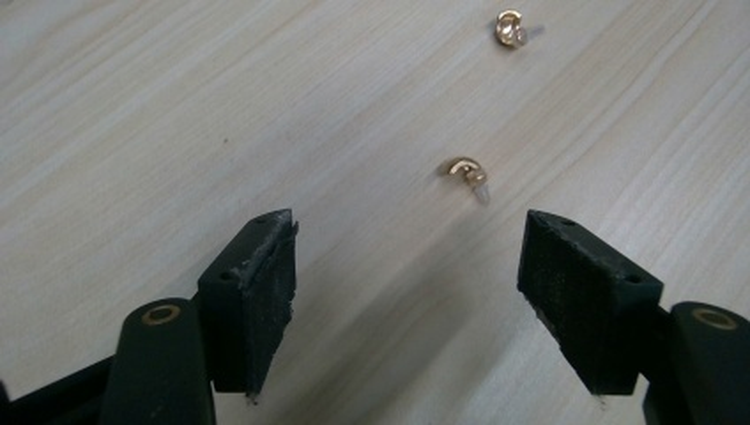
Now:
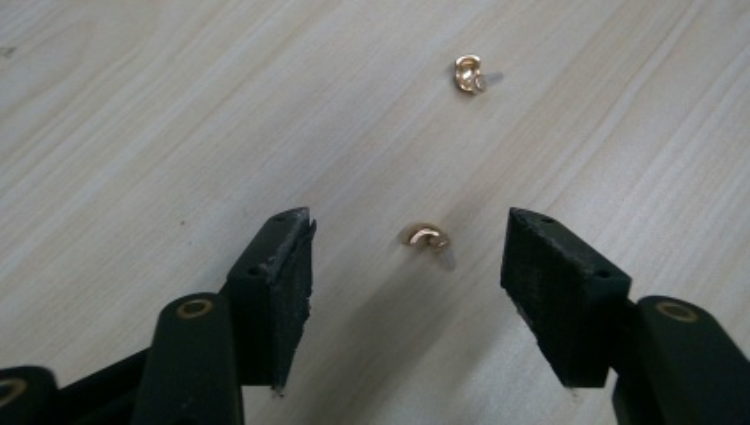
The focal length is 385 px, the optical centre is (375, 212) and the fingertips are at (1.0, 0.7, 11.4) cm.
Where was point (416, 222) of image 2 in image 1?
[455, 157]
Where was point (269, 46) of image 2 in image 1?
out of view
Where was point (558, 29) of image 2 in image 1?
out of view
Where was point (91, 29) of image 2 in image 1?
out of view
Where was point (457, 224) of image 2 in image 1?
[492, 163]
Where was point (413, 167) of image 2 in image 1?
[452, 109]
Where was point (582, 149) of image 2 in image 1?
[613, 107]
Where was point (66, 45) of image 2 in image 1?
out of view
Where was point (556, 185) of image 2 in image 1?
[587, 137]
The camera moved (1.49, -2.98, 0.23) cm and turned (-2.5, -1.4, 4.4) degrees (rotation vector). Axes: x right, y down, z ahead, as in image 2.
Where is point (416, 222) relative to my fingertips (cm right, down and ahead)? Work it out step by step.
In image 1: (455, 157)
Lens distortion: small
Corrected for the turn = (455, 157) rotated by (2.5, 1.4, -4.4) degrees = (460, 133)
Parallax in y = 133 - 222 = -89 px
Pixels from centre = 133 - 212 = -79 px
Depth = (focal length * move down - pixels from centre * move ahead) / parallax = (385 * (-2.98) - (-79) * 0.23) / (-89) = (-1147.3 - (-18.17)) / (-89) = -1129.13 / (-89) = 12.7 cm
Right of the camera = (x - centre x) * depth / focal length = (416 - 375) * 12.7 / 385 = 1.4 cm
Down from the camera = (y - centre y) * depth / focal length = (222 - 212) * 12.7 / 385 = 0.3 cm
From the fingertips = (right, down, depth) - fingertips = (1.4, 0.3, 12.7) - (1.0, 0.7, 11.4) = (0.4, -0.4, 1.3) cm
Between the fingers? maybe
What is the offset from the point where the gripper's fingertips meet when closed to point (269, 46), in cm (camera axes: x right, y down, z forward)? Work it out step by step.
In image 1: out of view, so can't triangulate
Estimated depth ≈ 14.3 cm
Right of the camera = (x - centre x) * depth / focal length = (269 - 375) * 14.3 / 385 = -3.9 cm
Down from the camera = (y - centre y) * depth / focal length = (46 - 212) * 14.3 / 385 = -6.2 cm
From the fingertips = (right, down, depth) - fingertips = (-3.9, -6.2, 14.3) - (1.0, 0.7, 11.4) = (-4.9, -6.9, 2.9) cm
Between the fingers? no
